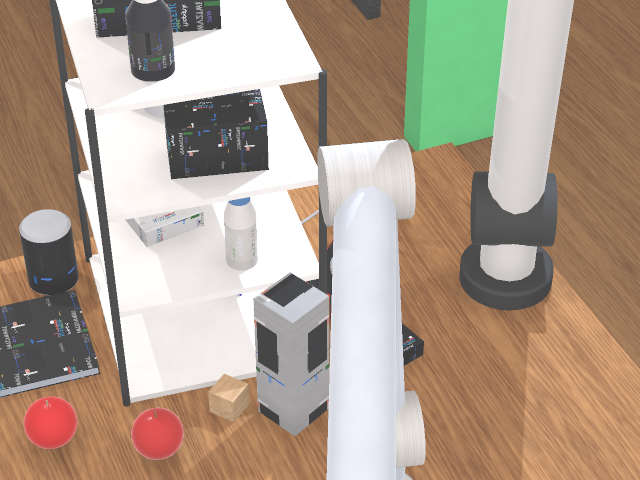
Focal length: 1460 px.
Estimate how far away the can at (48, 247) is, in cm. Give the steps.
Actual span: about 12.5 cm
Opposite edges: (42, 210), (56, 293)
Apparent span = sqrt((56 - 42)^2 + (293 - 210)^2) = 84 px
Depth = focal length * actual span / apparent span = 1460 * 12.5 / 84 = 217.3 cm
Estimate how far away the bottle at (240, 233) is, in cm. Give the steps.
Actual span: about 4.0 cm
Opposite edges: (225, 234), (256, 233)
Apparent span = sqrt((256 - 225)^2 + (234 - 233)^2) = 31 px
Depth = focal length * actual span / apparent span = 1460 * 4.0 / 31 = 188.4 cm
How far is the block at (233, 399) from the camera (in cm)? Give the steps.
Actual span: about 5.6 cm
Opposite edges: (210, 389), (247, 405)
Apparent span = sqrt((247 - 210)^2 + (405 - 389)^2) = 40 px
Depth = focal length * actual span / apparent span = 1460 * 5.6 / 40 = 204.4 cm
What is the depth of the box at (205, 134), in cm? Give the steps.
Actual span: about 12.5 cm
Opposite edges: (166, 138), (267, 129)
Apparent span = sqrt((267 - 166)^2 + (138 - 129)^2) = 101 px
Depth = focal length * actual span / apparent span = 1460 * 12.5 / 101 = 180.7 cm
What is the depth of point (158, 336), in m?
2.078
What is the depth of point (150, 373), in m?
2.022
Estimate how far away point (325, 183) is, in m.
1.614
